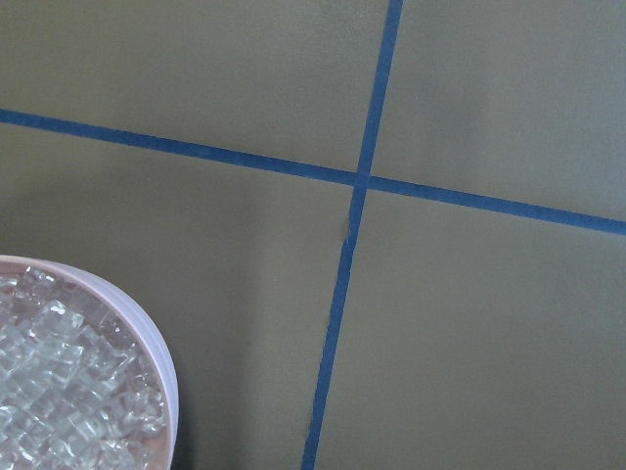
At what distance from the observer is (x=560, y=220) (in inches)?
13.67

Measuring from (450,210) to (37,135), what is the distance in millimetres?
319

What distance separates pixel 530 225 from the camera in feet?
1.14

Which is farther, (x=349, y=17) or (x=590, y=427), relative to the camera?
(x=590, y=427)

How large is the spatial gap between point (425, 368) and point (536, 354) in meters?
0.09

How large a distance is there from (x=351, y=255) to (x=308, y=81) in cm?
13.5

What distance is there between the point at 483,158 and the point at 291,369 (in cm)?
22.0

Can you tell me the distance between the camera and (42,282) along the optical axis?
0.30 metres

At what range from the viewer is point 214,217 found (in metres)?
0.35

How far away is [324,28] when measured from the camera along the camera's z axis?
0.34 metres

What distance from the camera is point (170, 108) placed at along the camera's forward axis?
0.34 metres

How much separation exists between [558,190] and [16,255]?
42.1cm

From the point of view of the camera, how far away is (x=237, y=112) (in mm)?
342

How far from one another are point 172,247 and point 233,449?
16.8 cm

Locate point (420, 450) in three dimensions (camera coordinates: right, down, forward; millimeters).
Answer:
(84, 173, 360)

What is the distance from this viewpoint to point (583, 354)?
0.35 metres

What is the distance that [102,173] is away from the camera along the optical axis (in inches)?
13.57

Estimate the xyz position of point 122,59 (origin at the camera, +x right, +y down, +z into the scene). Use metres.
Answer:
(-0.144, -0.131, 0.339)

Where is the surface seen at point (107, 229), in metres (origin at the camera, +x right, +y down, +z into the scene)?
(-0.159, -0.003, 0.347)
